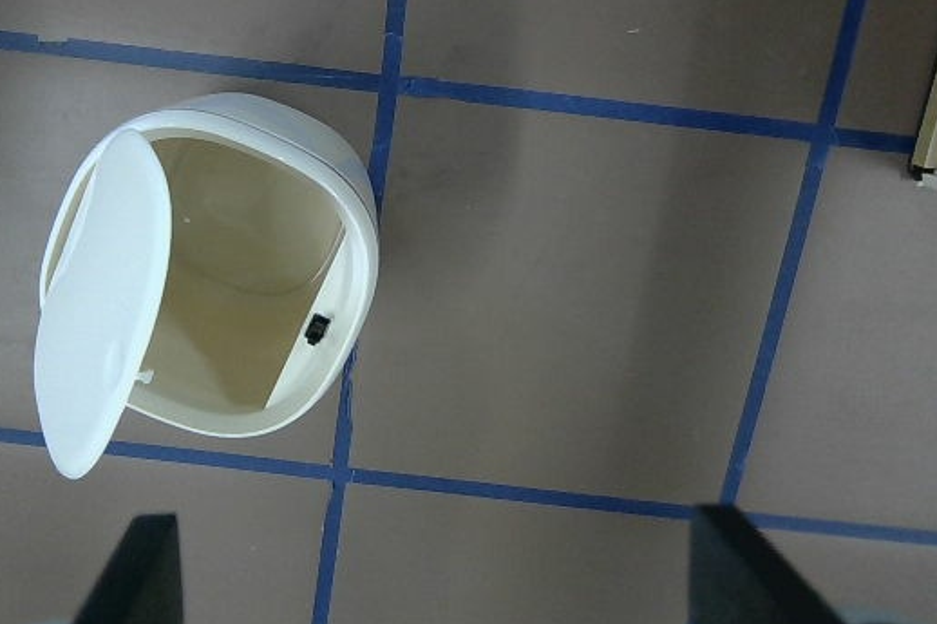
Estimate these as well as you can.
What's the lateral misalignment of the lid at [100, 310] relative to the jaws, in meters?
Left by 0.105 meters.
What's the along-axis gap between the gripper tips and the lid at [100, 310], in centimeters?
Around 13.2 centimeters.
